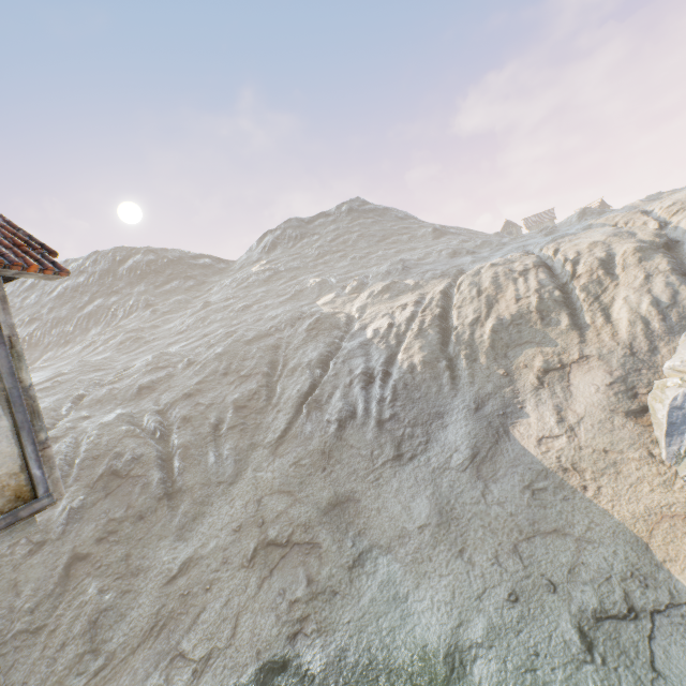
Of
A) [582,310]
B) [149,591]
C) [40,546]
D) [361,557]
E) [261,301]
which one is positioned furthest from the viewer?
[261,301]

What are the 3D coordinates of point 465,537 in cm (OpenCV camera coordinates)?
(508, 805, 1419)

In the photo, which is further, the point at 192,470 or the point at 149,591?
the point at 192,470

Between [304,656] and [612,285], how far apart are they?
27.9 m

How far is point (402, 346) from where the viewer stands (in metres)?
29.8

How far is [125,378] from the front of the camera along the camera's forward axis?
38.5m

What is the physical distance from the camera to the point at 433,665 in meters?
10.4

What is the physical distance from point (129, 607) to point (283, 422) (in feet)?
42.1

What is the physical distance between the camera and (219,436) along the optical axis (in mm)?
25797

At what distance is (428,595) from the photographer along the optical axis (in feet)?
41.2

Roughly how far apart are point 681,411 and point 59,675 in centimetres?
2738

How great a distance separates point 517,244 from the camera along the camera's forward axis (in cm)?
5125

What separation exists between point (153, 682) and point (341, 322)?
32.1 m

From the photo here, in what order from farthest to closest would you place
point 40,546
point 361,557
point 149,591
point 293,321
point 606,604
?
1. point 293,321
2. point 40,546
3. point 149,591
4. point 361,557
5. point 606,604

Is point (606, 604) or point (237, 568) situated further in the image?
point (237, 568)

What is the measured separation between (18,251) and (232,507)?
1846 cm

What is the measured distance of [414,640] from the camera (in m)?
11.3

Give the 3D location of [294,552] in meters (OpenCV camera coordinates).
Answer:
(-2.23, 9.57, 15.66)

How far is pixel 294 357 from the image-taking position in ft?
113

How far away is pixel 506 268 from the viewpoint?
3388 centimetres

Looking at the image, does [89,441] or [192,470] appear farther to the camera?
[89,441]

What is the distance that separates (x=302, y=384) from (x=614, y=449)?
20.8 m

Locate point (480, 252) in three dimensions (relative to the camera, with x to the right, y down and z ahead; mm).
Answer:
(21822, -14350, 54344)
